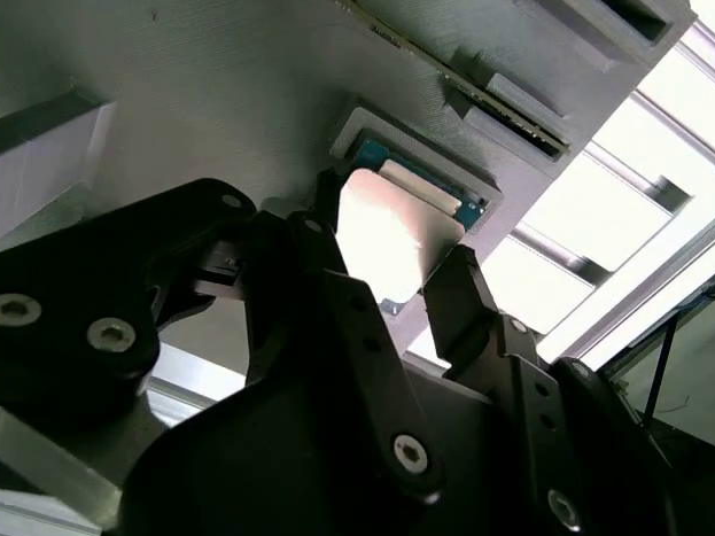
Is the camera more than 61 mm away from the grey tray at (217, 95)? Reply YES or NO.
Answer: YES
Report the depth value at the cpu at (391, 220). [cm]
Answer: 14.7
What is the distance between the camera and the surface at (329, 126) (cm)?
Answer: 14.9
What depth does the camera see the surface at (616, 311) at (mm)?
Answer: 200
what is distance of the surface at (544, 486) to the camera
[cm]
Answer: 6.9
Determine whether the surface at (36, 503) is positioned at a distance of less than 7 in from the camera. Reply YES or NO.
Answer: NO
